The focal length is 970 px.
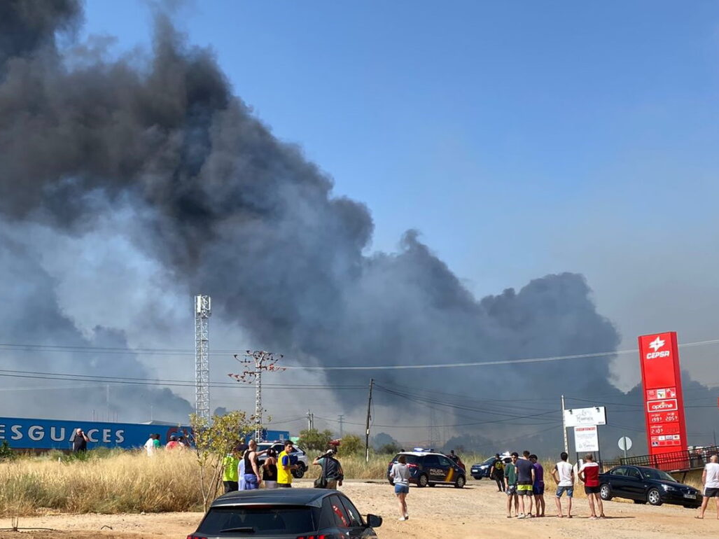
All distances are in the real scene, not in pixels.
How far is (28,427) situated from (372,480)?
24.1 m

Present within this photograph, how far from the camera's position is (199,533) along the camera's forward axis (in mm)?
9637

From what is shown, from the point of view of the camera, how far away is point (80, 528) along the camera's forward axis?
1775 cm

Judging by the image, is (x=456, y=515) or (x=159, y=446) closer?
(x=456, y=515)

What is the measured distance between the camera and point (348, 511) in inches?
443

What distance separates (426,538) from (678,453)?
28.6 metres

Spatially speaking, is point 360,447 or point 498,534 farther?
point 360,447

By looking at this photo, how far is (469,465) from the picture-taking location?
53.8 meters

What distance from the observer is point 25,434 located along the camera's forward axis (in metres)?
55.5

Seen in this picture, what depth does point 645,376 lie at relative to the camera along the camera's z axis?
1853 inches

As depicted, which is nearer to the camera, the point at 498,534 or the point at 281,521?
the point at 281,521

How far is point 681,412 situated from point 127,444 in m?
33.1

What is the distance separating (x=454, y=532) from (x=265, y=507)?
11837 millimetres

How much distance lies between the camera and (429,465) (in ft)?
122

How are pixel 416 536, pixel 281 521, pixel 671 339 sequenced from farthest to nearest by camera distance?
pixel 671 339
pixel 416 536
pixel 281 521

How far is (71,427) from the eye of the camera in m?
58.1

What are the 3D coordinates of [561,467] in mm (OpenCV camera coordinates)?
(5179, 5110, 25527)

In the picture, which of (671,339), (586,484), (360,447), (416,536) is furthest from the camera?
(360,447)

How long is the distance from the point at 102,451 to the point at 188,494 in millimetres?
11428

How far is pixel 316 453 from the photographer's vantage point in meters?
53.4

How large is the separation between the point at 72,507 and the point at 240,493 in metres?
12.6

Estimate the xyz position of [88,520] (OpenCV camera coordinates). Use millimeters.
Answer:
(-5552, 5146, 19639)

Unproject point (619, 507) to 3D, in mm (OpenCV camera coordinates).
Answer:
(7996, 7356, 30725)
